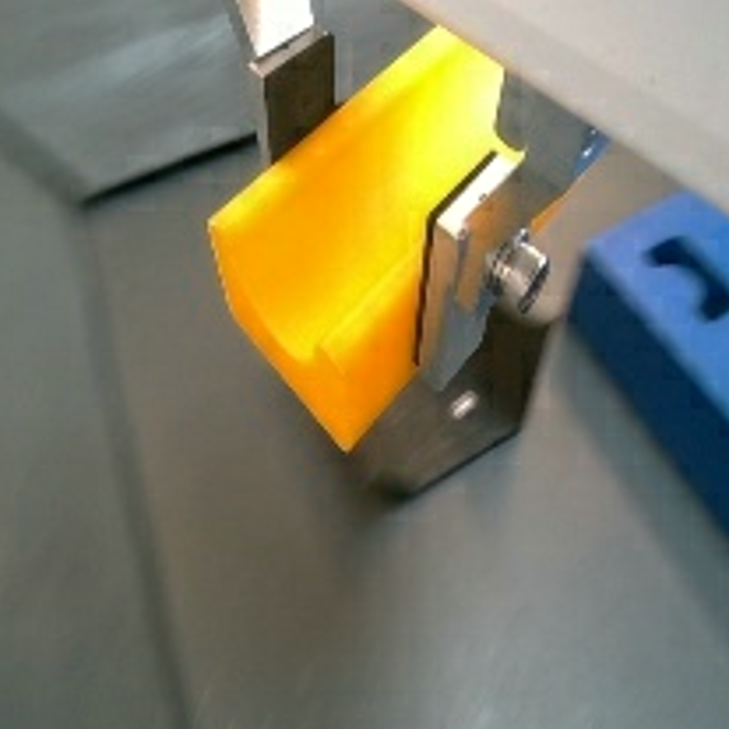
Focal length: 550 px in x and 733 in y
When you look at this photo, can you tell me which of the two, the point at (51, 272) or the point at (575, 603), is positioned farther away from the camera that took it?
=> the point at (51, 272)
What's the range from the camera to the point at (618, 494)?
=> approx. 31.7 centimetres
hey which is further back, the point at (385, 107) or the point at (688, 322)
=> the point at (688, 322)
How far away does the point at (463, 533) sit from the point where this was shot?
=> approx. 30.5 centimetres
